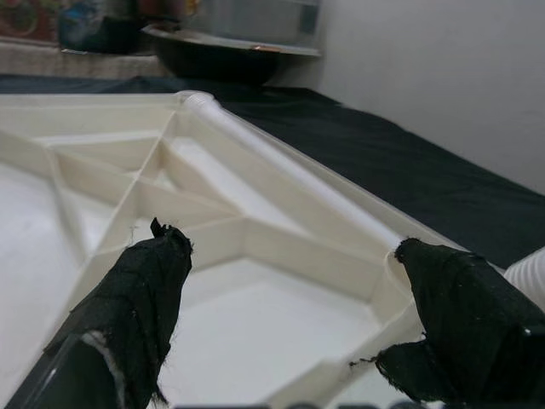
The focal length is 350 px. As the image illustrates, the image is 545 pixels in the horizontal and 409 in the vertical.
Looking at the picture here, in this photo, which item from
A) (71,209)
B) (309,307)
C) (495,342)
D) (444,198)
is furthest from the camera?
(444,198)

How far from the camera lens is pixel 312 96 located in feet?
2.761

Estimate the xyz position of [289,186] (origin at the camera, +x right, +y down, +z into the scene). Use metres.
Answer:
(0.011, -0.017, 0.300)

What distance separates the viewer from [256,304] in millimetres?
212

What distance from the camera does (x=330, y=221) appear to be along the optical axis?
262 mm

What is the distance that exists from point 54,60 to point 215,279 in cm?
92.2

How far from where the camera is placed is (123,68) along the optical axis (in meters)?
0.928

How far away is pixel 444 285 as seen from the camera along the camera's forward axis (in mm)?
82

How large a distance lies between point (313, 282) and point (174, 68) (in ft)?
2.421

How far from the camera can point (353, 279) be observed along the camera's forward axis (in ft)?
0.738

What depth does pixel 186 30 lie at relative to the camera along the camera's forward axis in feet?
2.715

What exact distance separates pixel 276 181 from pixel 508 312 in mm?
259

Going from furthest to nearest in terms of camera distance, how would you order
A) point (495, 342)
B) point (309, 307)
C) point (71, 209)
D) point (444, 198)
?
point (444, 198)
point (71, 209)
point (309, 307)
point (495, 342)

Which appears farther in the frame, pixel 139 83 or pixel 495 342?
pixel 139 83

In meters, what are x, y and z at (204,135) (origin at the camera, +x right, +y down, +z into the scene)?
(-0.088, -0.087, 0.424)

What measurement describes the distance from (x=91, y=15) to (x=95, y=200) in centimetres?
83.8

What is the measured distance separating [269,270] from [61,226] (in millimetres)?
150

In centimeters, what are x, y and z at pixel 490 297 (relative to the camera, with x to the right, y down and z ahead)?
(4.2, 1.8, 6.8)

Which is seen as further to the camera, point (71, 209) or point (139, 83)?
point (139, 83)

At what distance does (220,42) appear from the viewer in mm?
736

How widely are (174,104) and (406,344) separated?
0.456 meters

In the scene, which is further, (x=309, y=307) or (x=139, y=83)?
(x=139, y=83)

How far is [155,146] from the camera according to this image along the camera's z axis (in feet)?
1.116
